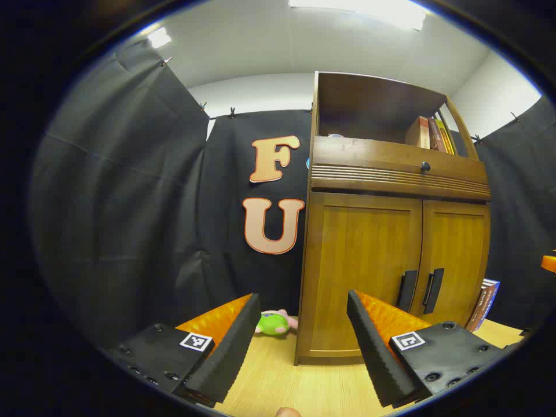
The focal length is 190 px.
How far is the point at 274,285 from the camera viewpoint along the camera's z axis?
0.912 m

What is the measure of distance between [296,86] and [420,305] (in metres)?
1.775

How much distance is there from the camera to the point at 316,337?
34.5cm

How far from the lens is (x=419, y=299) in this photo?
11.82 inches

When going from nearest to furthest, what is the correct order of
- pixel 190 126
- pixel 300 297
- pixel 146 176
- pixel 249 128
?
pixel 300 297
pixel 146 176
pixel 190 126
pixel 249 128

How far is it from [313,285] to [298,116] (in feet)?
3.624

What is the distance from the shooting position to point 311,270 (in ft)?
1.237

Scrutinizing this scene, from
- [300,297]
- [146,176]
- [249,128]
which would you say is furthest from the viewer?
[249,128]

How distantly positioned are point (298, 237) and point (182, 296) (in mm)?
689

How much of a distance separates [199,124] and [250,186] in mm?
559

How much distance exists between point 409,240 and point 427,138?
19.43 inches

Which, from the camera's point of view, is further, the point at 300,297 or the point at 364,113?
the point at 364,113

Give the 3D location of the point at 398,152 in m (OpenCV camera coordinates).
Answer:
(0.292, -0.160, 0.367)

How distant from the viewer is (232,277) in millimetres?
972

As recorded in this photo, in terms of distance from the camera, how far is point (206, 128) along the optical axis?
40.97 inches

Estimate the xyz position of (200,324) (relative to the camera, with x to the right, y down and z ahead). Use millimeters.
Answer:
(-51, 80, 86)

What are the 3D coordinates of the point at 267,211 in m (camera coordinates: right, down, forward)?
(-0.053, 0.015, 0.953)

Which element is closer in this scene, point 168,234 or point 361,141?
point 361,141

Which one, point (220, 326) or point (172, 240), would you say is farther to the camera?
point (172, 240)

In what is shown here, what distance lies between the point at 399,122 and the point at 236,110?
42.67 inches

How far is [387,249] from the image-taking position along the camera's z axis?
35.3 cm

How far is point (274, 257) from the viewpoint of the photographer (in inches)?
36.43

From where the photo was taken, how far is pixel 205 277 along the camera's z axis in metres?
0.879
